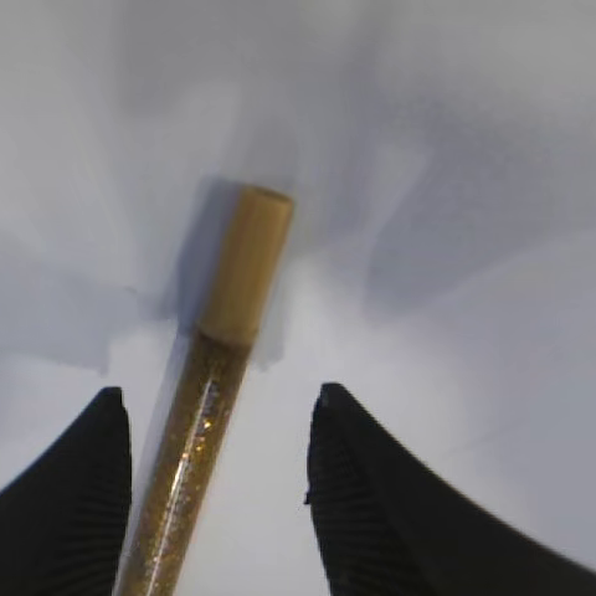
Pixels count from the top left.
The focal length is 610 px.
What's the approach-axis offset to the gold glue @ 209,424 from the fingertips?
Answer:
15 millimetres.
